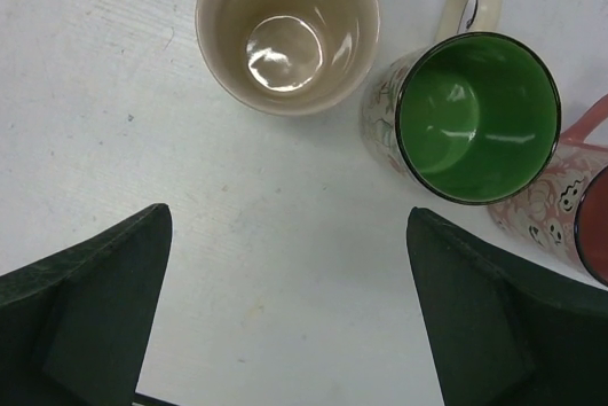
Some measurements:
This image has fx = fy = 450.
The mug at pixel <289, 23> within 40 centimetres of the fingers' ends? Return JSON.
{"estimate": true}
